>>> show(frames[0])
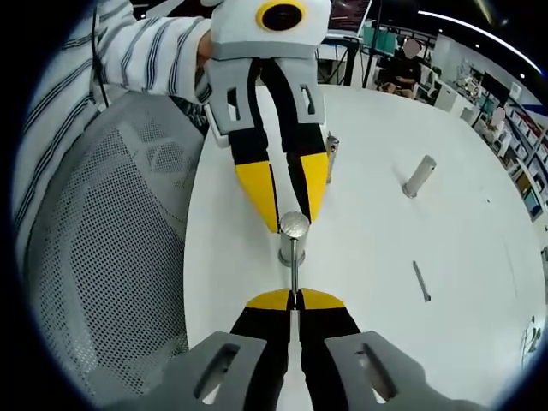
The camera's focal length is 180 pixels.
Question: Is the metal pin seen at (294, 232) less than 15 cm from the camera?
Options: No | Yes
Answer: Yes

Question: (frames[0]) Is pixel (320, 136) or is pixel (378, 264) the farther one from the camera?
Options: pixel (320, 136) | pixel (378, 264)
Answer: pixel (378, 264)

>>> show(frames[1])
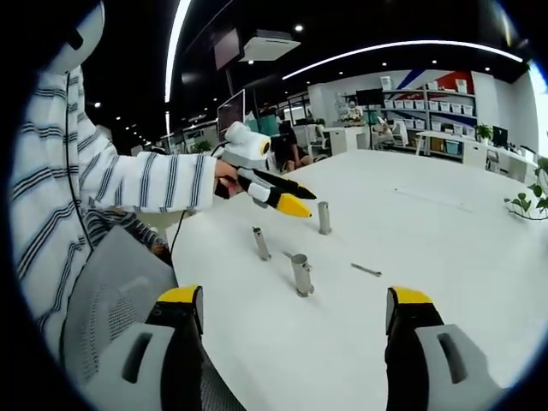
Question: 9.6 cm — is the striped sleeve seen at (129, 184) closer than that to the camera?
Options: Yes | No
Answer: No

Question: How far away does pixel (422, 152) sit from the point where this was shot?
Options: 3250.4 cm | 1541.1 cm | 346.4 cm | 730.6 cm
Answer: 346.4 cm

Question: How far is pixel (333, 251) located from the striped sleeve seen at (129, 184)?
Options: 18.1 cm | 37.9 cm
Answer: 37.9 cm

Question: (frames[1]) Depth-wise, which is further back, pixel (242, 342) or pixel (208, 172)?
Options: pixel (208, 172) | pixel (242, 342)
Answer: pixel (208, 172)

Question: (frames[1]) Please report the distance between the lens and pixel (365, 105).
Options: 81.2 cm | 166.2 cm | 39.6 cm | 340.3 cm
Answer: 340.3 cm

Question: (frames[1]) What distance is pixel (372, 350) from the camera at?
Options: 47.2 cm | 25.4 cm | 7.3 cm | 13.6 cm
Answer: 13.6 cm

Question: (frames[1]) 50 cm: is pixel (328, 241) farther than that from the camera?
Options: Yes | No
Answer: No

